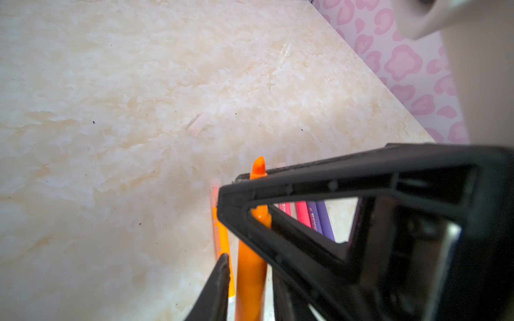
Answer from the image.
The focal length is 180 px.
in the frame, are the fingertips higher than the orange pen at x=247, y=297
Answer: yes
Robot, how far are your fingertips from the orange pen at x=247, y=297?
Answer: 0.016 m
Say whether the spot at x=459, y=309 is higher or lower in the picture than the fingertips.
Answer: lower
